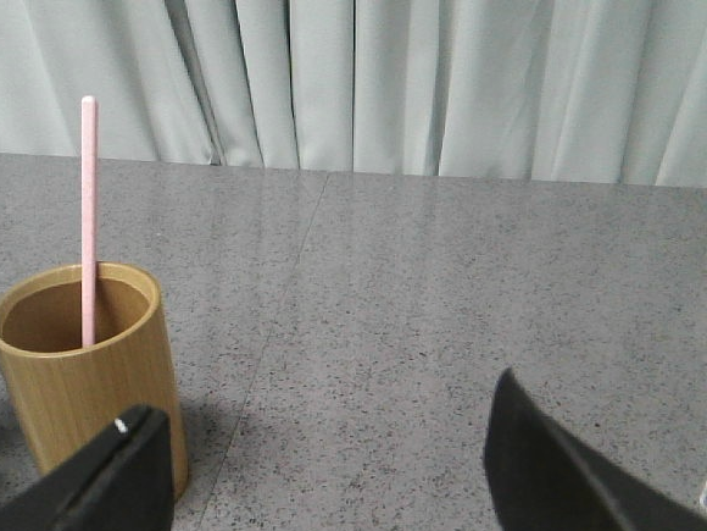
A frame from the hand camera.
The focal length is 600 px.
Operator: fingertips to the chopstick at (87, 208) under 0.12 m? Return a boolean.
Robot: false
